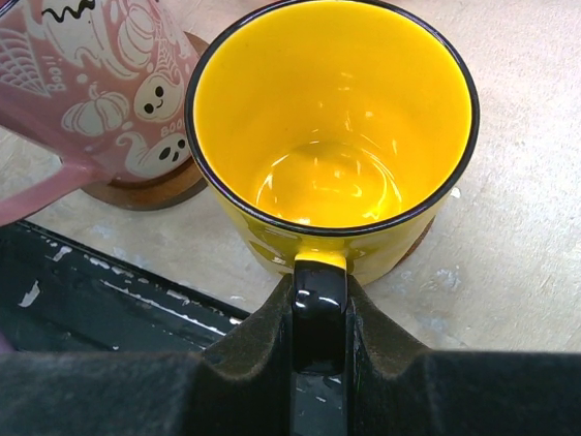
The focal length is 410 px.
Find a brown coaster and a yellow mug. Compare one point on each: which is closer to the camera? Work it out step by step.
Brown coaster: at (161, 193), depth ≈ 21.9 cm
Yellow mug: at (333, 105), depth ≈ 17.0 cm
Depths: 17.0 < 21.9
Answer: yellow mug
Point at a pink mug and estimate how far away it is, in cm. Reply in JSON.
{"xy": [90, 65], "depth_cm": 13.6}
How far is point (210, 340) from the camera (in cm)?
21.0
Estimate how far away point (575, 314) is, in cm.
19.6
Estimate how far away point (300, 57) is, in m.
0.150
